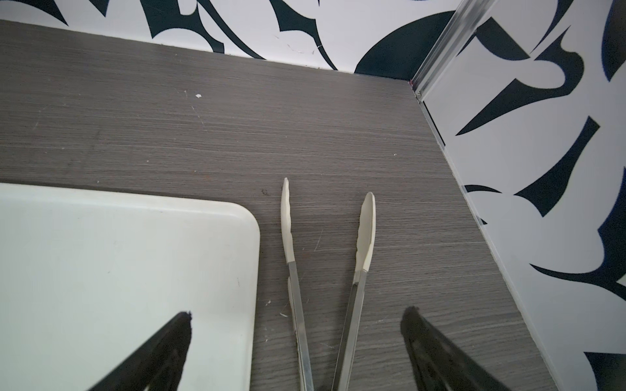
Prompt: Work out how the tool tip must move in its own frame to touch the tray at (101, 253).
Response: Left: 17.9 cm / down: 4.5 cm / forward: 9.8 cm

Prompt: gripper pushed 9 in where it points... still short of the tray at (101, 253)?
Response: Nope

